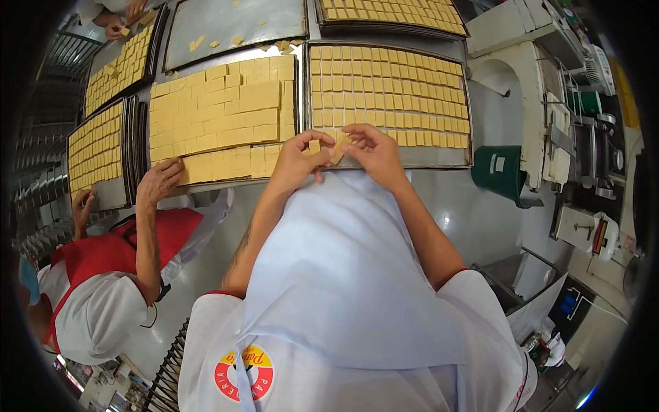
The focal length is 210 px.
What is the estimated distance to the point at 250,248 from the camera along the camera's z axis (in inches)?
13.28

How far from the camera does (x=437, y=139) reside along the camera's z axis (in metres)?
0.463

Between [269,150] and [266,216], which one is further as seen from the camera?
[269,150]

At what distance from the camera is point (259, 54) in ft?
1.377

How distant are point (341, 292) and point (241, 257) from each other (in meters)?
0.210

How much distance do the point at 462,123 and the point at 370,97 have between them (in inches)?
10.61

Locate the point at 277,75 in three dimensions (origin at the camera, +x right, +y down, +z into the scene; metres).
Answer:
(-0.120, -0.298, 0.424)

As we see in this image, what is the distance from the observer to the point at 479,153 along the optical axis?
1.230 metres

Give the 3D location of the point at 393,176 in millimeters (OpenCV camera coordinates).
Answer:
(112, -42, 345)

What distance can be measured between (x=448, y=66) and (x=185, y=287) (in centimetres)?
209.7

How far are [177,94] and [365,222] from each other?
0.539 meters

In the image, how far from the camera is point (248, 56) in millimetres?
419

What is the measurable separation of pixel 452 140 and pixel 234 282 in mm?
594

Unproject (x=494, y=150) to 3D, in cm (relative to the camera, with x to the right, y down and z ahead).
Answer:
(115.3, -35.0, 109.1)

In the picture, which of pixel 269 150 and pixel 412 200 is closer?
pixel 412 200

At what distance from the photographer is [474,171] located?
1.338 metres

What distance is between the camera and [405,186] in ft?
1.140

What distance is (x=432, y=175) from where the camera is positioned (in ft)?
4.491

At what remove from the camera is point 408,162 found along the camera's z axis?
1.587ft

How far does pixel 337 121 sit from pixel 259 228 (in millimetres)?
282
